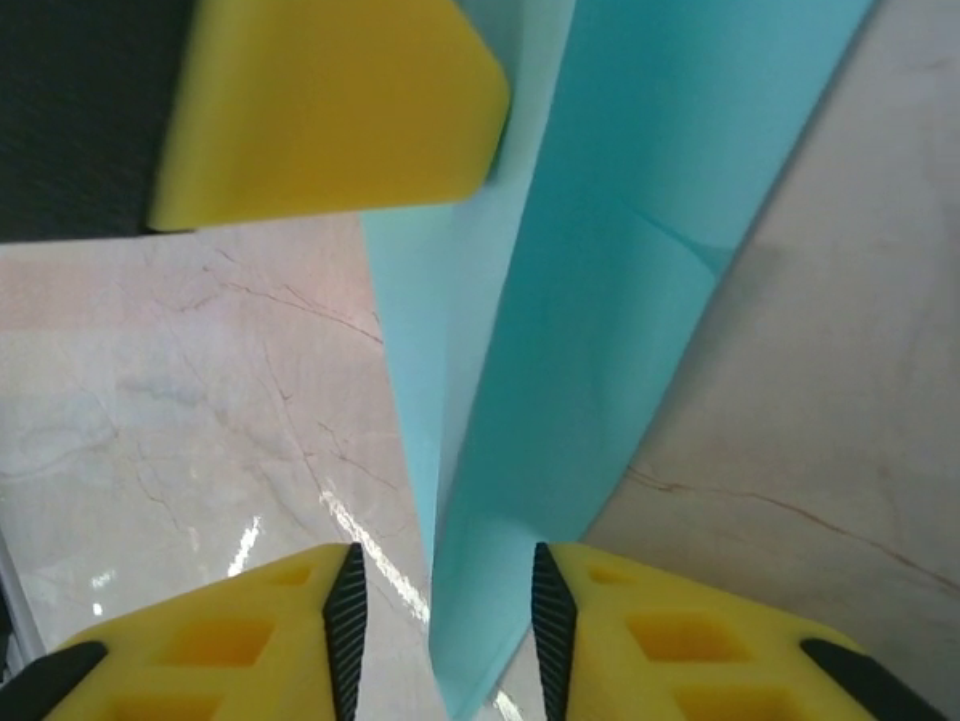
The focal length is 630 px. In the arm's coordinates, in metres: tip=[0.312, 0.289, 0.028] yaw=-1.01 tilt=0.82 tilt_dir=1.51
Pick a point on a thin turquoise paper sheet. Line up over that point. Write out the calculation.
Thin turquoise paper sheet: pixel (533, 366)
Spot straight below the gripper: (506, 549)
Offset right in the picture ≈ 0.005 m
Offset up in the picture ≈ 0.031 m
Picture right, in the arm's axes = (cos(yaw), sin(yaw)) = (cos(-1.01), sin(-1.01)) = (0.532, -0.847)
Picture up, in the arm's axes = (-sin(yaw), cos(yaw)) = (0.847, 0.532)
Move = offset right · picture right + offset up · picture up = 0.005 · (0.532, -0.847) + 0.031 · (0.847, 0.532) = (0.029, 0.012) m
Goal = tip + move = (0.312, 0.289) + (0.029, 0.012) = (0.341, 0.301) m
Distance to move = √(0.029² + 0.012²) = 0.031 m
Lined up already (within 0.02 m)? 0.031 ≥ 0.02, so no
